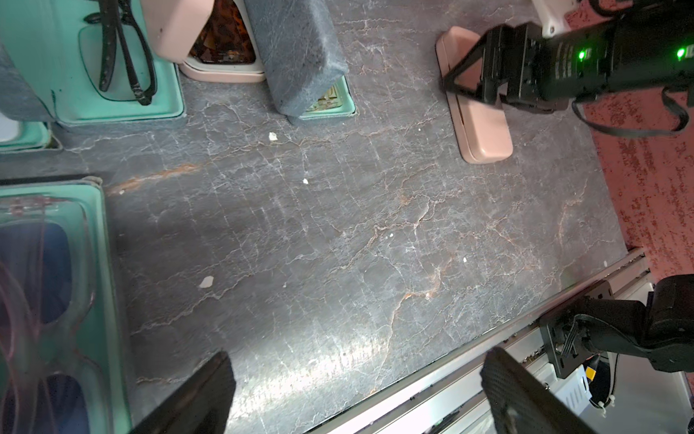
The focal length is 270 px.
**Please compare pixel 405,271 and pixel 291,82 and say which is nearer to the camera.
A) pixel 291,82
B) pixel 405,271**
A

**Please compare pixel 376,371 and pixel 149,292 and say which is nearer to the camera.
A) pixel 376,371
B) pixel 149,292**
B

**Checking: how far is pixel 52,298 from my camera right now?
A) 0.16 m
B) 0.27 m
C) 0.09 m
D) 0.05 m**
A

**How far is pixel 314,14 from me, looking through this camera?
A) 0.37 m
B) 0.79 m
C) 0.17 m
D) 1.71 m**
C

